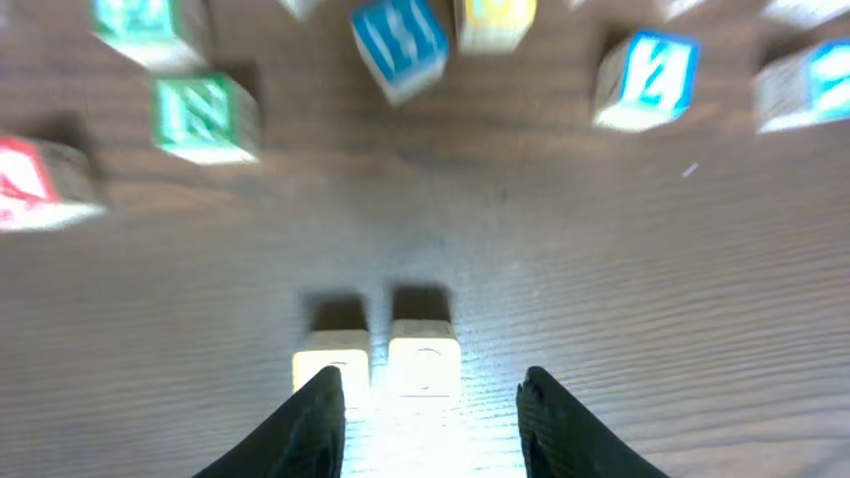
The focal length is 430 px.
[request] Relative to the TCP, is the yellow cube at (x=480, y=21) off to the right?
A: Yes
B: No
[reply] A
[request] how far is the blue-lettered cube at (x=801, y=85) away from the gripper tips
A: 133 millimetres
B: 365 millimetres
C: 220 millimetres
D: 80 millimetres
[reply] C
[request] How much further along its pointing direction must the tool tip go to reach the level of the yellow cube at (x=480, y=21)?
A: 271 millimetres
B: 133 millimetres
C: 189 millimetres
D: 387 millimetres
[reply] B
